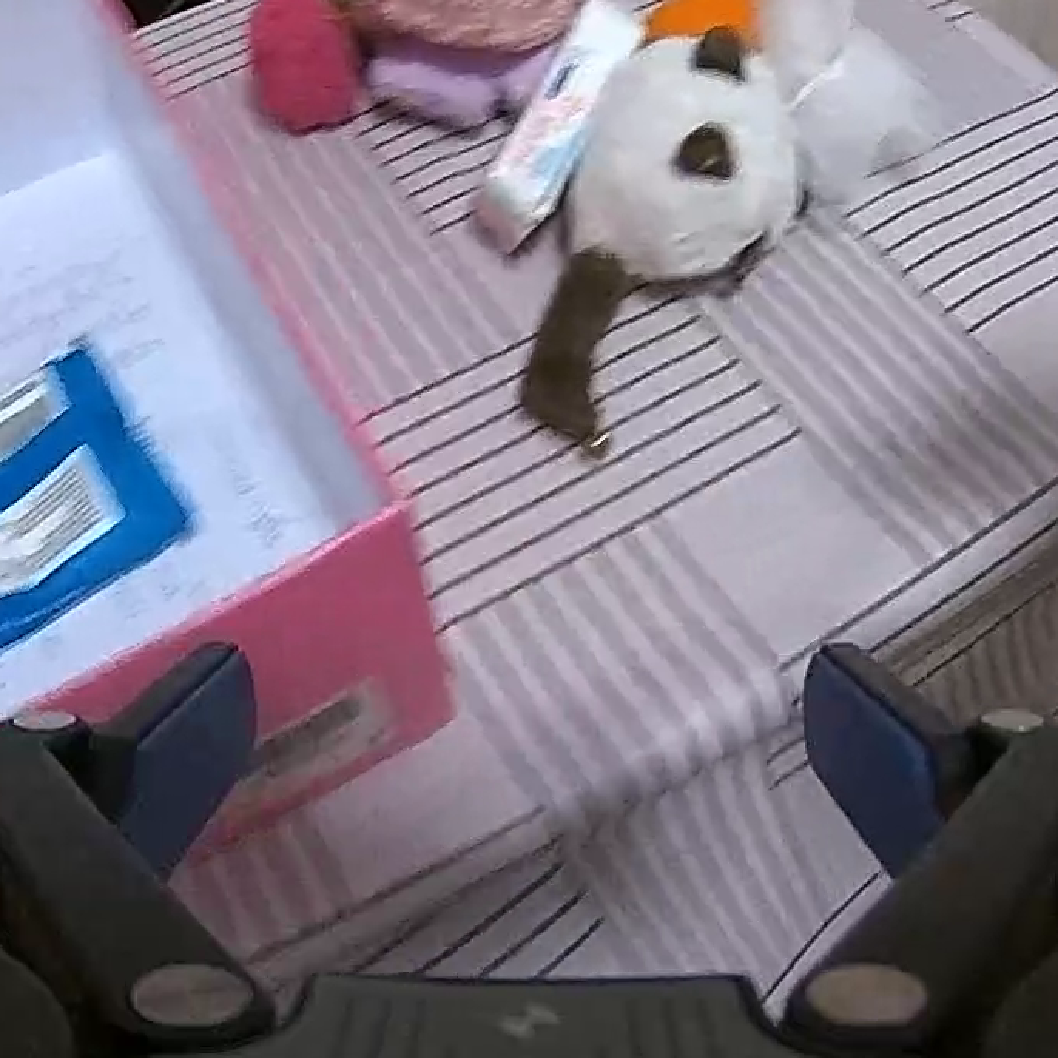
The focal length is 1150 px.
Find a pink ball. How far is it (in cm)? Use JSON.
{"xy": [304, 56], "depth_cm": 40.9}
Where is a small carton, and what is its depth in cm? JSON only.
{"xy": [563, 122], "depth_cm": 36.0}
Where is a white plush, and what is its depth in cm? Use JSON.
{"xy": [694, 161], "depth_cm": 33.2}
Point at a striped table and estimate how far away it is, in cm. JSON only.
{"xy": [663, 569], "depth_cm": 31.7}
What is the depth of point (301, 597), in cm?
20.5
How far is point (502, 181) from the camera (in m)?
0.360
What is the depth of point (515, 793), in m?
0.279
